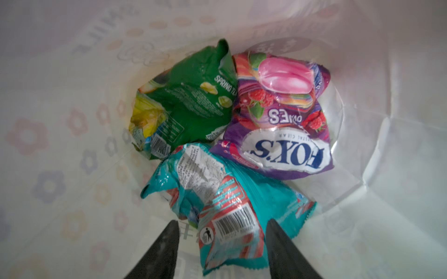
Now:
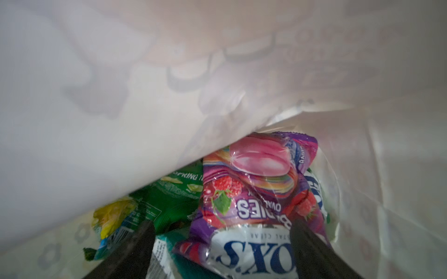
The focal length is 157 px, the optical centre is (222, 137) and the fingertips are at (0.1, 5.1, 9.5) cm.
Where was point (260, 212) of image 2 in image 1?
[288, 118]
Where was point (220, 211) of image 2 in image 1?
[255, 116]
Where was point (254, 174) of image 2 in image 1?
[281, 92]
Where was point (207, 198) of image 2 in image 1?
[244, 106]
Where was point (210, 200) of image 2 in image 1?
[247, 108]
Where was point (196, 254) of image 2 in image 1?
[235, 148]
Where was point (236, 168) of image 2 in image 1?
[264, 87]
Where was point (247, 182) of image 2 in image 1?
[275, 98]
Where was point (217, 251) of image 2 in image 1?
[250, 147]
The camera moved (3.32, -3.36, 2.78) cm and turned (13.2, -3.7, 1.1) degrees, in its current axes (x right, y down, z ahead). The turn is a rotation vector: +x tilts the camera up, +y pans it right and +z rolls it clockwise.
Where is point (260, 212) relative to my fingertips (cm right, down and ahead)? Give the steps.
Same point in image 1: (288, 118)
Lens distortion: small, but non-square pixels can throw off triangulation
Depth by eye ≈ 11.2 cm
Right of the camera ≈ 2.7 cm
Down from the camera ≈ 5.0 cm
Offset = (right, down, depth) - fingertips = (2.7, 5.0, 11.2) - (0.1, 5.1, 9.5) = (2.6, -0.1, 1.7) cm
Between the fingers? no
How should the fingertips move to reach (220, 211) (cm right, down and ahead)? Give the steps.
Same point in image 1: (255, 116)
Lens distortion: small, but non-square pixels can throw off triangulation
Depth by eye ≈ 11.2 cm
Right of the camera ≈ -0.1 cm
Down from the camera ≈ 4.9 cm
Offset = (right, down, depth) - fingertips = (-0.1, 4.9, 11.2) - (0.1, 5.1, 9.5) = (-0.2, -0.2, 1.7) cm
Between the fingers? no
